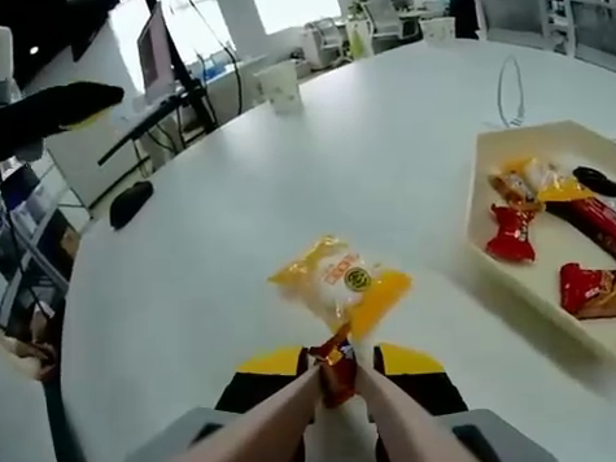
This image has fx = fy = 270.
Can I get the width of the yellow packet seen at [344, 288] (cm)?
Around 4.2 centimeters across.

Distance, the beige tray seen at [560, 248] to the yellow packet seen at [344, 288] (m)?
~0.137 meters

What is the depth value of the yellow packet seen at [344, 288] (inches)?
It's 5.6 inches away.

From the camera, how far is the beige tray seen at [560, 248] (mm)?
Somewhere near 130 millimeters.

